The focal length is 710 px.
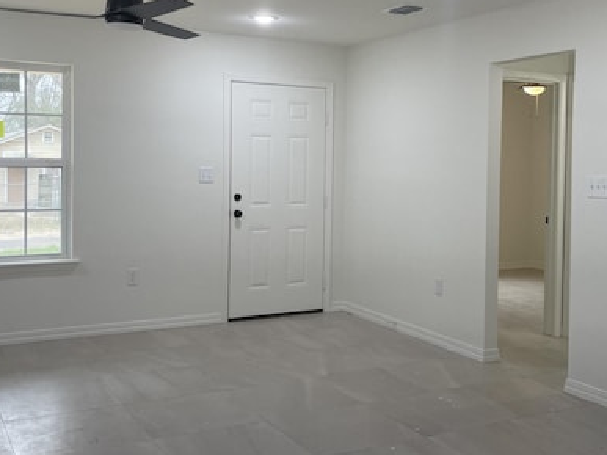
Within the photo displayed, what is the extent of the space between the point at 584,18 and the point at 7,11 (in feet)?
12.8

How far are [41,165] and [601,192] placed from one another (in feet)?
12.8

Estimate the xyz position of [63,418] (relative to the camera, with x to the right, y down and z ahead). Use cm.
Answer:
(-123, 97, 381)

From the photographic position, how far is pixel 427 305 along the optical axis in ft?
17.6

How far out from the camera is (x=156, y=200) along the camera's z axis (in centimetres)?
565

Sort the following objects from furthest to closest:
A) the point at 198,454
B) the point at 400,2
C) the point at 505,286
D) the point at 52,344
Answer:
the point at 505,286, the point at 52,344, the point at 400,2, the point at 198,454

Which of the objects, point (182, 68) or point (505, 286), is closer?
point (182, 68)

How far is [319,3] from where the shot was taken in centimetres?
453

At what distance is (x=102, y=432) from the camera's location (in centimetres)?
362

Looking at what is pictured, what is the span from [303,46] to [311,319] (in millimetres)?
2357

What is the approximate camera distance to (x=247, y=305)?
608 cm

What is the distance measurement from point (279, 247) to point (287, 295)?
1.43ft

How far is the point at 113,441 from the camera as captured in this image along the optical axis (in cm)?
350

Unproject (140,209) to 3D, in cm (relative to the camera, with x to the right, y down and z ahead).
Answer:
(-126, -15, 561)

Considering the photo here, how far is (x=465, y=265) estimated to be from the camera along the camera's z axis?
4.96 metres

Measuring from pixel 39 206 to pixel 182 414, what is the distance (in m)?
2.33

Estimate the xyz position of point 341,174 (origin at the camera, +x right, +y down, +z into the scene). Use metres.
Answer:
(0.34, -0.48, 6.39)

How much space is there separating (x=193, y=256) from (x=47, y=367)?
150 centimetres

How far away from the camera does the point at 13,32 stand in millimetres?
5109

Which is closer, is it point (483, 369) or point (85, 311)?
point (483, 369)

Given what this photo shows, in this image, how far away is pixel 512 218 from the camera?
9.00 m

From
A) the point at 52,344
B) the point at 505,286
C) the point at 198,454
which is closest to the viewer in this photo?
the point at 198,454

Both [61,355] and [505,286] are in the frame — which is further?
[505,286]
